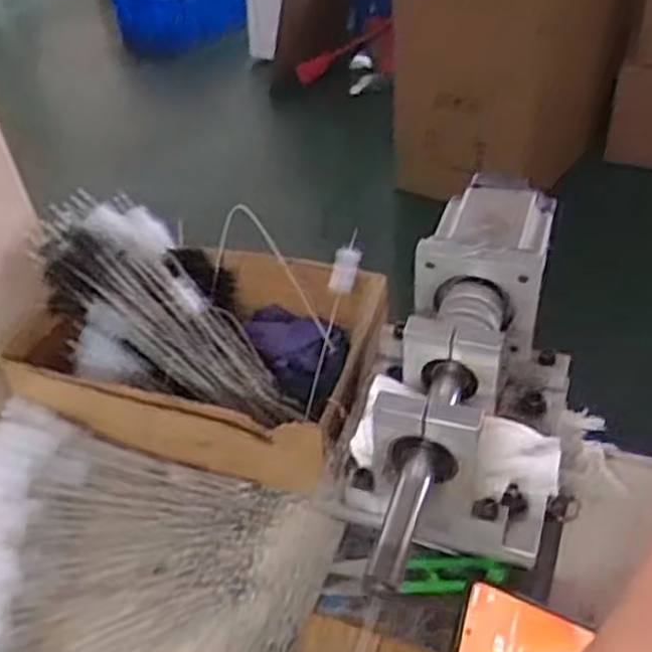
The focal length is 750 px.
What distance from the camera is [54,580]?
0.515m

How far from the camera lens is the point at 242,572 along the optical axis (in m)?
0.538

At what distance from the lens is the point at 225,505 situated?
22.53 inches

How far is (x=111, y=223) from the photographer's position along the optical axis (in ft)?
2.153

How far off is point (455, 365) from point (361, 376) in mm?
121

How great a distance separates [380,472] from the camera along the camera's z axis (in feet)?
1.491

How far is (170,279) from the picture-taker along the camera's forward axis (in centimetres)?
65.1

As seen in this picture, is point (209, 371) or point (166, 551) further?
point (209, 371)

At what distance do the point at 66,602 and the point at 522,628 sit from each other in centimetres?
30.3

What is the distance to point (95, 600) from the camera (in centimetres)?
51.2

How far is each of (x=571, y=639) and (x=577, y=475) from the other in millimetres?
151

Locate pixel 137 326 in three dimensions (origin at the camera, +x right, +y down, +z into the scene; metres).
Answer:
(-0.157, 0.001, 0.621)

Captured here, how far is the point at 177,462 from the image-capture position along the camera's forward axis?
23.75 inches

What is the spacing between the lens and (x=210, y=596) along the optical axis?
523 millimetres

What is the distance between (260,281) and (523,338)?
263 mm

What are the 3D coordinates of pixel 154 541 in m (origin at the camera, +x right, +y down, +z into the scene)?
(-0.127, 0.160, 0.546)

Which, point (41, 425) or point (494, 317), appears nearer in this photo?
point (494, 317)

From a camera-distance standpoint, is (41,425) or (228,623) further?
(41,425)

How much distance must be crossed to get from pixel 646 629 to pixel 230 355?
1.253 ft

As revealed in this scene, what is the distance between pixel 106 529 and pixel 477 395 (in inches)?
11.31

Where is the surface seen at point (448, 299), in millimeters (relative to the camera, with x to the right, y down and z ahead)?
(83, -18, 514)
